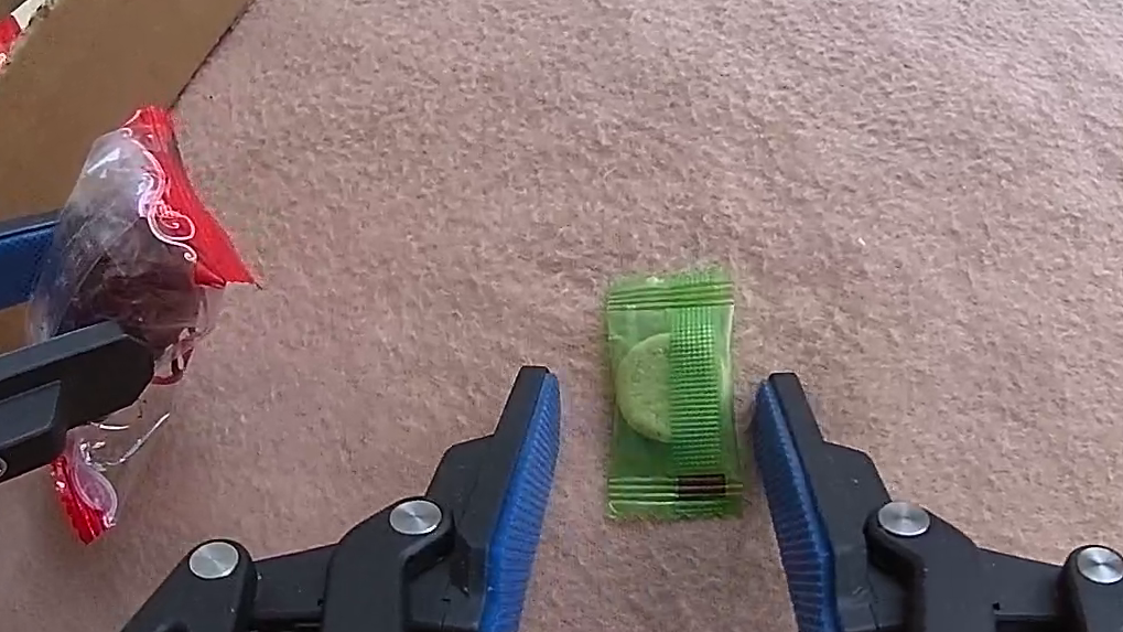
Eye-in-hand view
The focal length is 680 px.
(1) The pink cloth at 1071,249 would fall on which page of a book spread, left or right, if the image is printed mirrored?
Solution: left
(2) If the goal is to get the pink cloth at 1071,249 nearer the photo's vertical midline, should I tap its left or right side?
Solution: right
